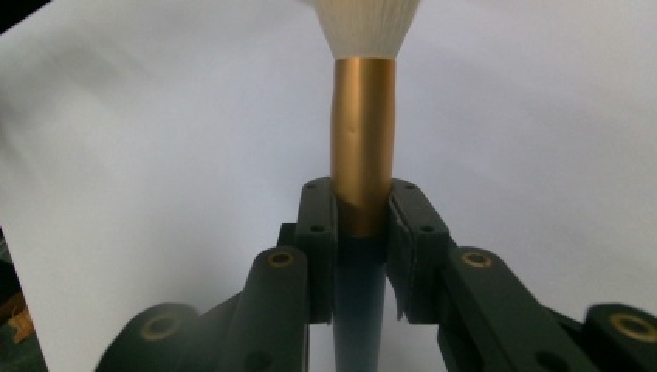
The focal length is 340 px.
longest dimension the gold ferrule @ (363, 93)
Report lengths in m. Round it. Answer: 0.04 meters
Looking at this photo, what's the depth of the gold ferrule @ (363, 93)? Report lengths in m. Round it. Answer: 0.07 meters
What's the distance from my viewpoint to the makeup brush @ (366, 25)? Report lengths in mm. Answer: 66 millimeters
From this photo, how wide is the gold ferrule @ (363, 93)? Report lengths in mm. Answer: 14 millimeters
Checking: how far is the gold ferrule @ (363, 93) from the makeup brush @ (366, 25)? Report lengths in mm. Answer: 13 millimeters
